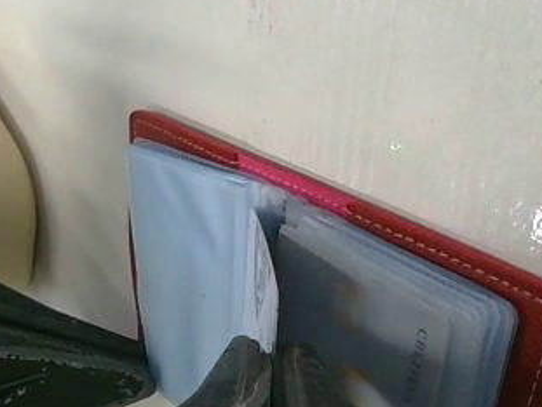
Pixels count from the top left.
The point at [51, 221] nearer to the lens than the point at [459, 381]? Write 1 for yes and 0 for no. 0
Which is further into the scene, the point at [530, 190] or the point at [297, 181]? the point at [297, 181]
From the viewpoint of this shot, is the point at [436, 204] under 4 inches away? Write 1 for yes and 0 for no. 0
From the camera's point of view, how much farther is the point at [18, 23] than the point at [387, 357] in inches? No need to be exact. about 6 inches
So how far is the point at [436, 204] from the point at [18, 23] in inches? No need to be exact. about 9 inches
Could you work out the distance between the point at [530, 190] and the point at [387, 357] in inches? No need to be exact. about 2 inches
